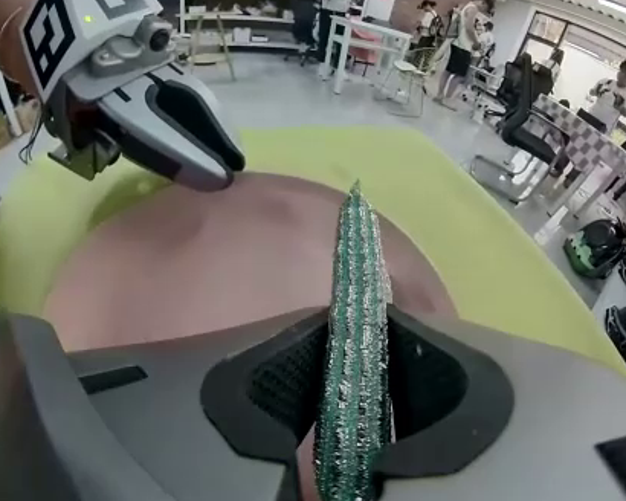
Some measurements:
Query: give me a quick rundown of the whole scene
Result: A gripper in the foreground holds a sparkly green and silver striped item over a round pink surface on a yellow-green tabletop. Another gripper with a black and white marker on it is at the upper left. Behind them is a bright room with desks, chairs, shelves and several people.
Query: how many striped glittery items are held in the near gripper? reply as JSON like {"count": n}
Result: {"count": 1}
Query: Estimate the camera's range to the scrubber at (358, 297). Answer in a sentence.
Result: The camera is 8.6 cm from the scrubber at (358, 297).
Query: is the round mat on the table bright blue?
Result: No, the round mat is a dusty pink.
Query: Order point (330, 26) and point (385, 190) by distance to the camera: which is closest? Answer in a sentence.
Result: Point (385, 190) is nearer the lens.
